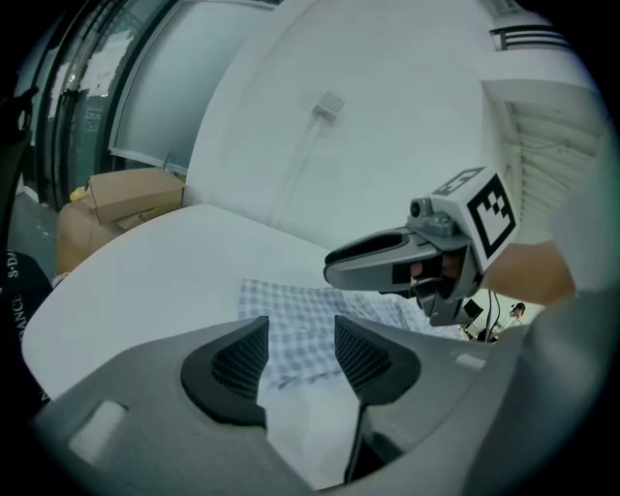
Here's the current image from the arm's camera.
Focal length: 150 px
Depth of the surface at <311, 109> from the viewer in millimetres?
399
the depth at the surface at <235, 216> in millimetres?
483
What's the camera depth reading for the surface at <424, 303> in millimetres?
119
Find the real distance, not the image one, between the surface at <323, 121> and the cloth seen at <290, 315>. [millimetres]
597
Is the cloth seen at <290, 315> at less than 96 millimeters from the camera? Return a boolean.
False
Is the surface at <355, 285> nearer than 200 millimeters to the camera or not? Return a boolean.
True
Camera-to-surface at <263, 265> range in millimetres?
323
